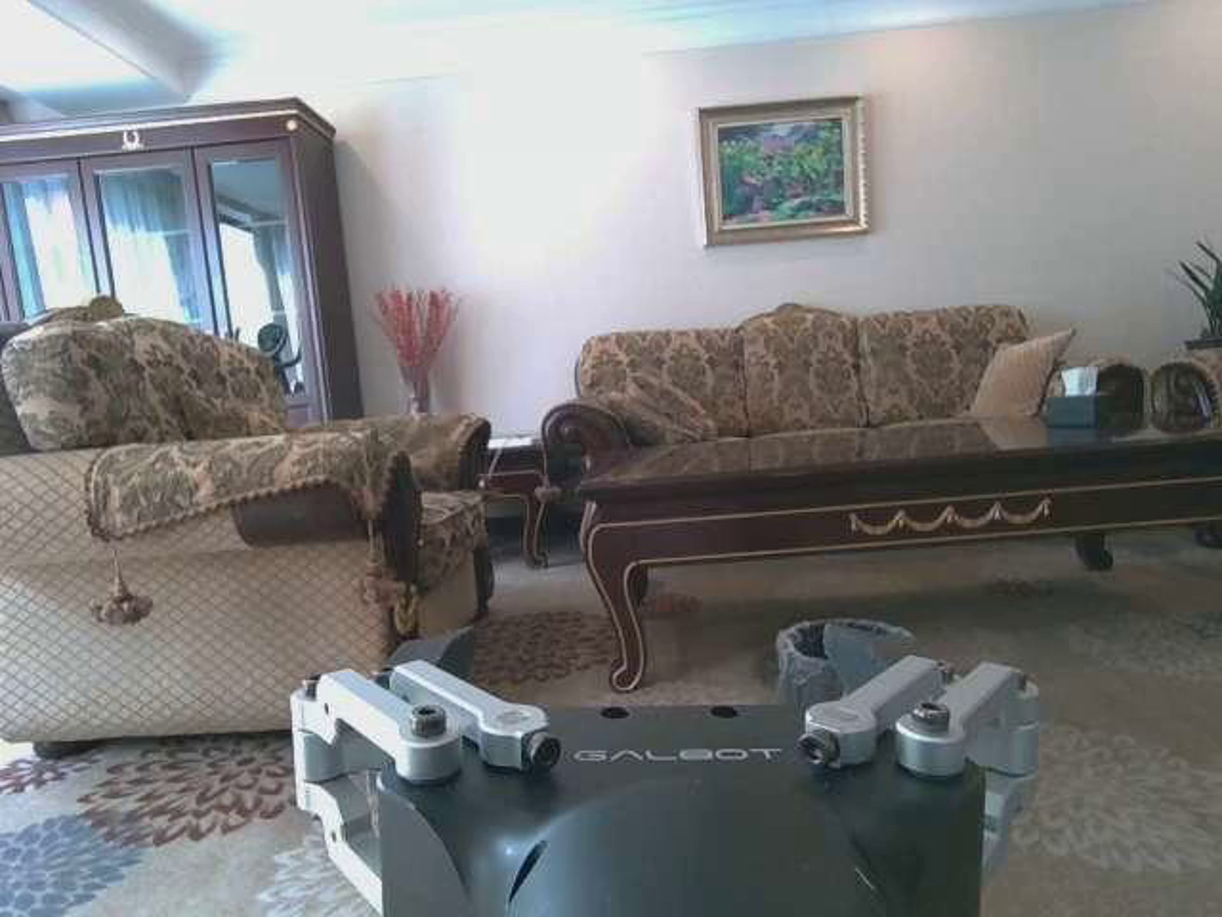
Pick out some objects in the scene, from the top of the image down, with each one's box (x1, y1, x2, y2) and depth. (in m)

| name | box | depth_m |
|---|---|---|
| gold framed painting | [699, 97, 869, 245] | 3.614 |
| dark wooden cabinet | [0, 99, 361, 424] | 3.330 |
| red dried flower | [376, 287, 458, 380] | 3.631 |
| brown floral sofa | [542, 304, 1146, 460] | 3.424 |
| brown floral sofa | [0, 308, 493, 741] | 1.526 |
| beige throw pillow | [970, 331, 1075, 416] | 3.074 |
| glass vase | [403, 367, 432, 415] | 3.608 |
| beige throw pillow | [596, 373, 718, 445] | 2.973 |
| tissue box | [1044, 394, 1113, 428] | 1.973 |
| dark wooden side table | [479, 434, 556, 567] | 2.993 |
| floral rug | [0, 533, 1222, 917] | 1.148 |

